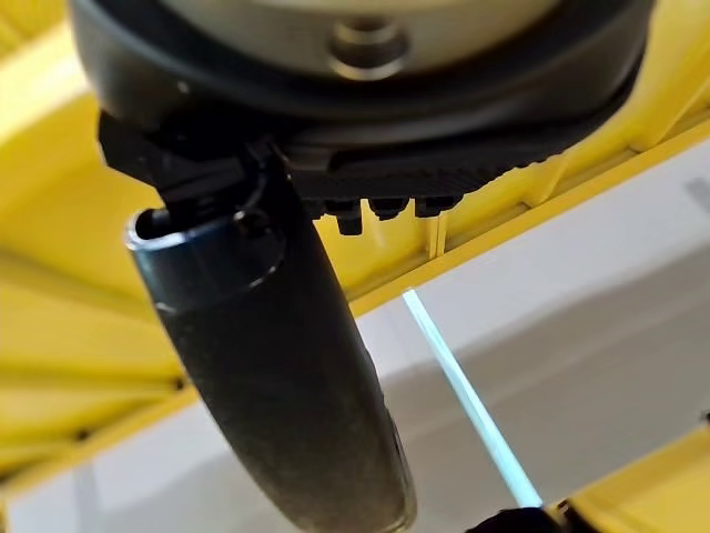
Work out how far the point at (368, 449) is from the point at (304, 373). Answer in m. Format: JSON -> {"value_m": 0.030}
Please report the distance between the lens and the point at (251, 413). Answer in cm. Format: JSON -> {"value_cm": 6.3}
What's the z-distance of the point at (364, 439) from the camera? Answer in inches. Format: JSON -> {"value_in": 3.0}
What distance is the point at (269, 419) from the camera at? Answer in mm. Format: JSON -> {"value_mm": 64}
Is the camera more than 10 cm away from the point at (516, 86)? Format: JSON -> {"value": false}
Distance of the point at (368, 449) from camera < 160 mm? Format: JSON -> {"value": true}
